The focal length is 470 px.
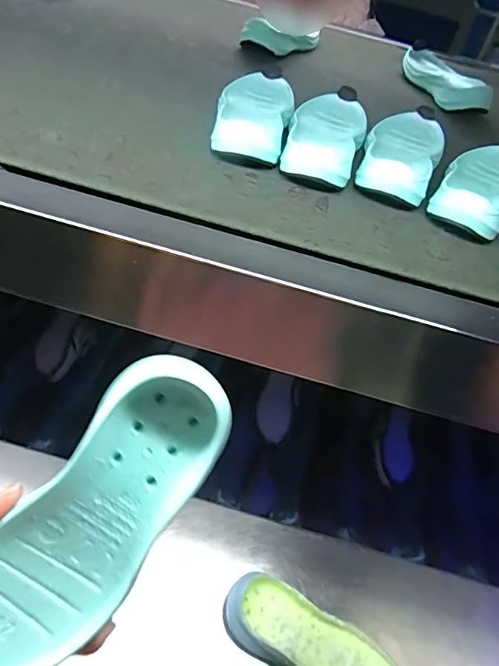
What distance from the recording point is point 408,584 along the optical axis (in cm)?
62.6

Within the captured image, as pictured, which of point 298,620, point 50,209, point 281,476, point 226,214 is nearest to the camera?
point 50,209

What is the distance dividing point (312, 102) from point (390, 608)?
0.63 meters

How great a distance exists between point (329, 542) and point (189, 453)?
1.503 feet

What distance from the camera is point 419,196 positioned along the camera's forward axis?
1.455 ft

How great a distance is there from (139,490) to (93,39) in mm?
611

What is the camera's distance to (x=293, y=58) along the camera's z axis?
0.71 m

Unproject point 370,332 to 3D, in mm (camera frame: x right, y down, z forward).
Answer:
(206, -1, 797)

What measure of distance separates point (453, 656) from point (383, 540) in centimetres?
18.6

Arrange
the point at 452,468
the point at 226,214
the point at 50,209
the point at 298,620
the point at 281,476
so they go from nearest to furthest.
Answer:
the point at 50,209 < the point at 226,214 < the point at 298,620 < the point at 281,476 < the point at 452,468

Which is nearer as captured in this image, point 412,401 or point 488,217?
point 488,217

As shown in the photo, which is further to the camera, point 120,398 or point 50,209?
point 50,209

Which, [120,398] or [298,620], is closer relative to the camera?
[120,398]

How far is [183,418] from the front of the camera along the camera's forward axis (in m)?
0.27

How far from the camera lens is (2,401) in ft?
2.64

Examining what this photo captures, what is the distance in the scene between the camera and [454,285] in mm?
386

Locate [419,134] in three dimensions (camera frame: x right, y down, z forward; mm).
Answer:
(195, -228, 540)

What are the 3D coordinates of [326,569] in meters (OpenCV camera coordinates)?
(0.102, 0.314, 0.624)

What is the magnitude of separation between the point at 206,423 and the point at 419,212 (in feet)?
1.04

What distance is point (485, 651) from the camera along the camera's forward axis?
59.2cm

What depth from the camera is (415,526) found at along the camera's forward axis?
2.506 feet

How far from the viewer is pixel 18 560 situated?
255 millimetres

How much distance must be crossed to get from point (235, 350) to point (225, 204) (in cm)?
45.2
